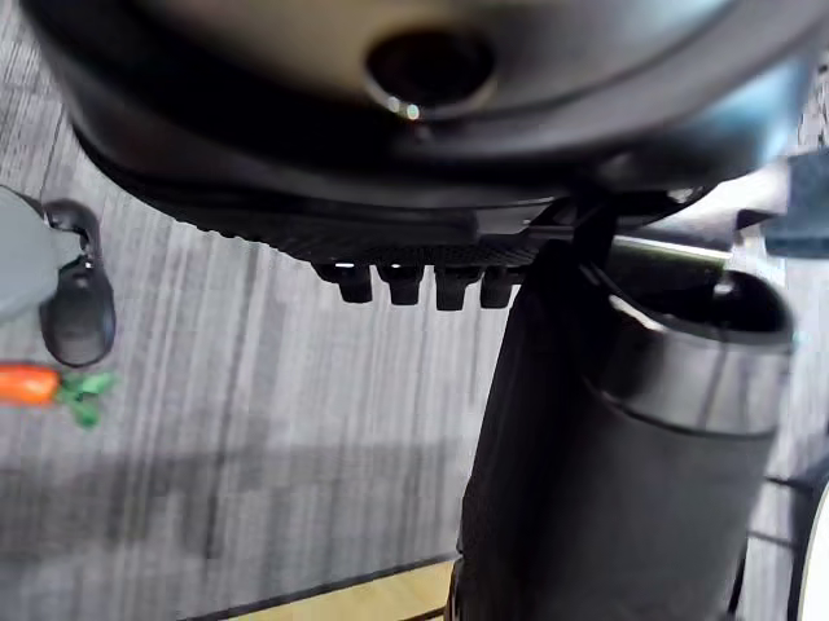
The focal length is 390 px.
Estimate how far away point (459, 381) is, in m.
0.796
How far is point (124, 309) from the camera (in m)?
0.500
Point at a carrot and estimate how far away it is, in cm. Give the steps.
Pixel: (36, 384)
Edges: (31, 362), (31, 405)
Apparent span = 405 − 362 = 43 px
Real span ≈ 5.2 cm
Depth = focal length × real span / apparent span = 390 × 5.2 / 43 = 47.2 cm
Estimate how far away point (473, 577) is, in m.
0.079
